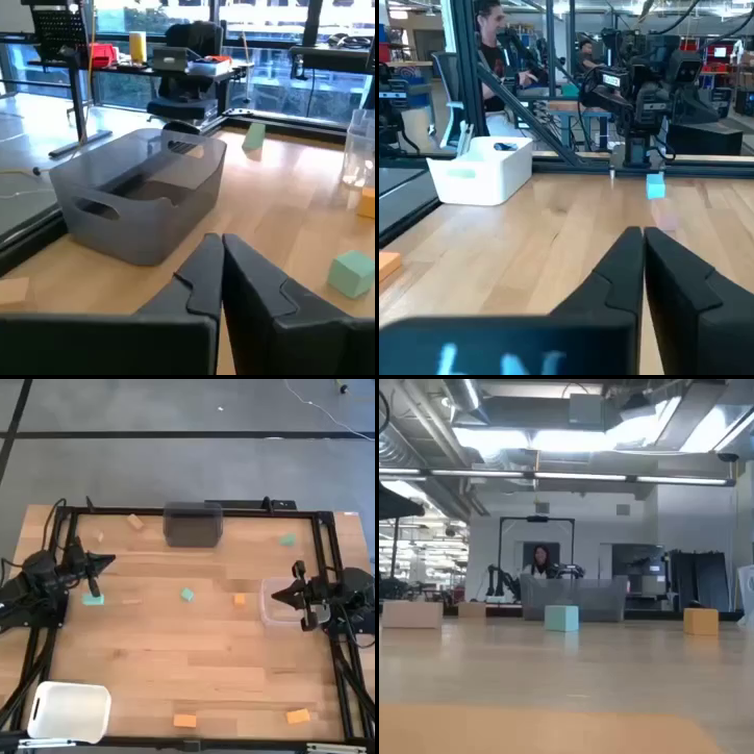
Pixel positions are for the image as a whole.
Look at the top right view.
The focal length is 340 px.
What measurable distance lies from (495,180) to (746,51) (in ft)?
15.881

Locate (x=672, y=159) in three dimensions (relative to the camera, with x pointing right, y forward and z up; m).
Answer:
(0.255, 0.783, 0.067)

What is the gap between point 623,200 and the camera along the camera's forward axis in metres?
0.616

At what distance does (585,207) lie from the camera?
0.593m

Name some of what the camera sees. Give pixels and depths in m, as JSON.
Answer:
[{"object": "teal block", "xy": [655, 187], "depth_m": 0.618}]

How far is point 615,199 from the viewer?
623 millimetres

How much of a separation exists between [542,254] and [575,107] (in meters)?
1.779

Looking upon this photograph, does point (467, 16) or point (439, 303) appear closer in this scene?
point (439, 303)

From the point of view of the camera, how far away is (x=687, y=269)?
7.1cm

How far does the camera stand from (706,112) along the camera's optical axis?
1.703 feet

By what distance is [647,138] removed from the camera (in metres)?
0.721

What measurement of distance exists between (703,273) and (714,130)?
291.7 centimetres

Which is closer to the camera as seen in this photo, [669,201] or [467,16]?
[669,201]

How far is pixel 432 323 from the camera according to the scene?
37mm

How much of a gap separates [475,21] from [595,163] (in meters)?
0.388

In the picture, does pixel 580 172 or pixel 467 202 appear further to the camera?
pixel 580 172

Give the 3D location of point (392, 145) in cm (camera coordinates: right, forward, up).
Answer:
(-41.5, 87.4, 10.2)

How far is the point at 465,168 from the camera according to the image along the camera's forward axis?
24.04 inches
